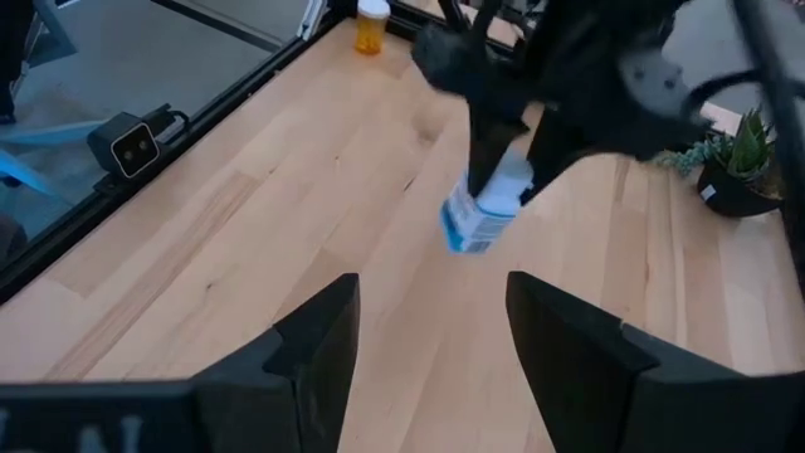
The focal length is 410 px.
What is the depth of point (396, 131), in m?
0.53
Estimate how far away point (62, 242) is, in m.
0.35
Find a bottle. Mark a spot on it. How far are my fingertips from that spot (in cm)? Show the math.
Where the fingertips would meet: at (440, 293), depth ~ 10.9 cm
Bottle: at (476, 218), depth ~ 30.2 cm
Ahead = object depth - fingertip depth = 30.2 - 10.9 = 19.3 cm
Right of the fingertips ~ 4.5 cm
Down from the fingertips ~ -2.2 cm
Total distance = sqrt(ahead**2 + right**2 + down**2) = sqrt(19.3**2 + 4.5**2 + (-2.2)**2) = 19.9 cm
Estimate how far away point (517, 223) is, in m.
0.47
